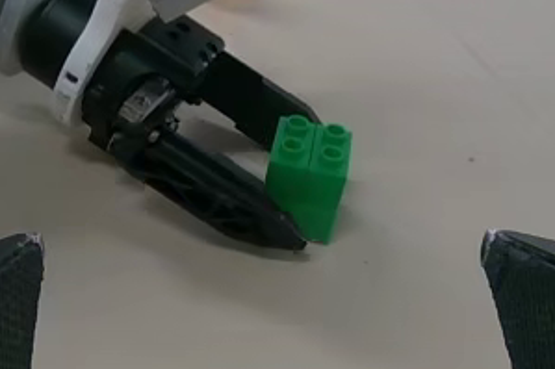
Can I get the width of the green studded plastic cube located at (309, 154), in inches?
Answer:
I'd say 1.1 inches.
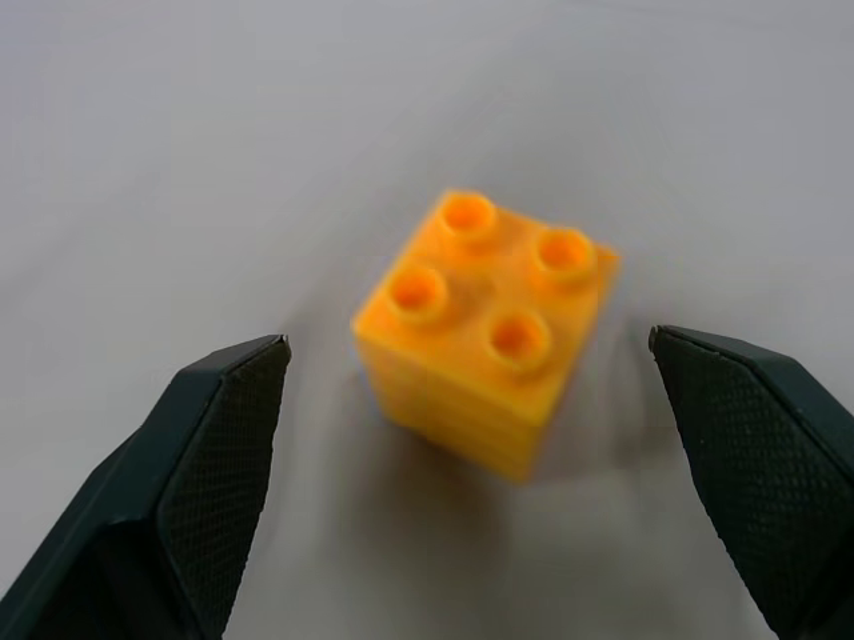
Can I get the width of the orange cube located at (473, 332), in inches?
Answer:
I'd say 1.3 inches.
